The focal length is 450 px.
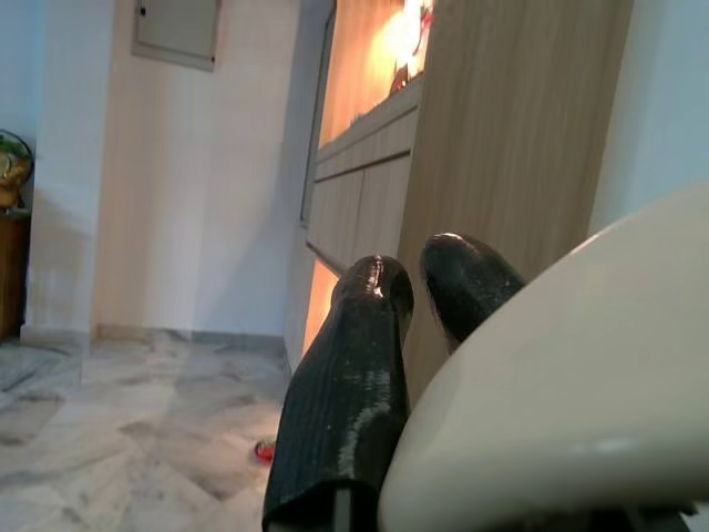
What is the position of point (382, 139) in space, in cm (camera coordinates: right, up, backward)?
(6.6, 28.9, -108.3)

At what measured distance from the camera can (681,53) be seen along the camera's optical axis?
798mm

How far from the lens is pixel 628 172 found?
875 millimetres

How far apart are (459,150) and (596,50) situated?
14.05 inches

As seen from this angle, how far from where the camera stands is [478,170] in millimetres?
873

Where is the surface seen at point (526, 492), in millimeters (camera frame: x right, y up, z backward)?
(22, -31, -58)

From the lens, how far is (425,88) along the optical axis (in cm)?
85.1

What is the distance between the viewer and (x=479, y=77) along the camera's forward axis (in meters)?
0.863

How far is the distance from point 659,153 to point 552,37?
30.3 centimetres

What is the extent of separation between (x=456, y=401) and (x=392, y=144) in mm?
968

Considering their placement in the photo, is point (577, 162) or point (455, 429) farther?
point (577, 162)

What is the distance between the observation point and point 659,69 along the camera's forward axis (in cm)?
83.5

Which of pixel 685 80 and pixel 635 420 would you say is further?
pixel 685 80

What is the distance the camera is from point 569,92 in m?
0.903

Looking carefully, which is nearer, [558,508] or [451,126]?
[558,508]

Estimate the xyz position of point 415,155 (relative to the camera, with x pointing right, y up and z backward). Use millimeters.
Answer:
(117, 198, -862)

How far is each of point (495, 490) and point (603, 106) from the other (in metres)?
1.052

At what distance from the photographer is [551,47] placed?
0.883m

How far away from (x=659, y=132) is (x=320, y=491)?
38.25 inches

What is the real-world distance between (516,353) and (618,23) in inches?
42.94

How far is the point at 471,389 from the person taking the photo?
7.0 centimetres
